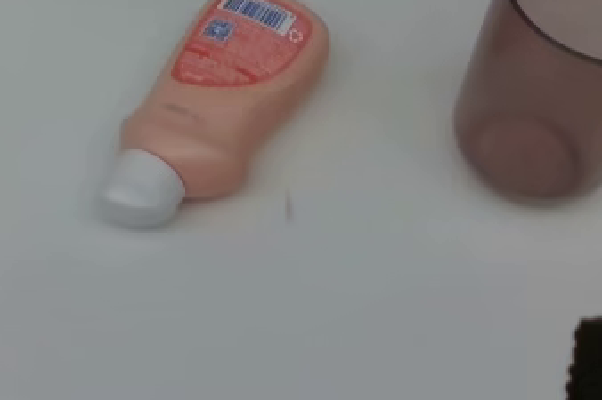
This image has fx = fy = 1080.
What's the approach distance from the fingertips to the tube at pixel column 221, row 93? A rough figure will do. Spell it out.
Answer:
two hundred eighty millimetres
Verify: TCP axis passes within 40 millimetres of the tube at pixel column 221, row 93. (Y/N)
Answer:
N
